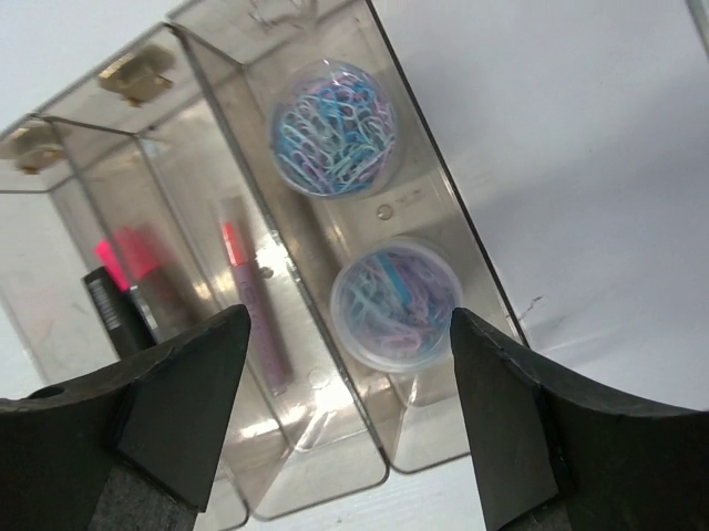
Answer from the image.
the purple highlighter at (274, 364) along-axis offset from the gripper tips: 4.2 cm
